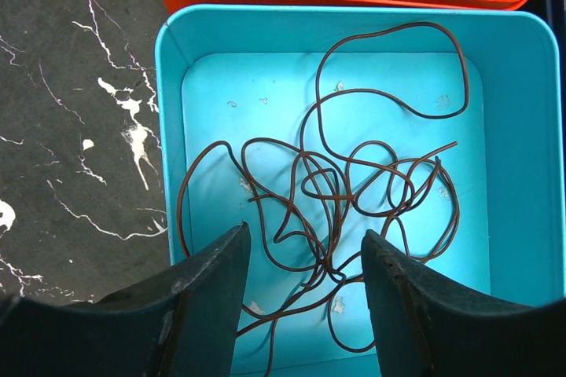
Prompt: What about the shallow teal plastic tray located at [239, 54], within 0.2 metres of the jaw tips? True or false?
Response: True

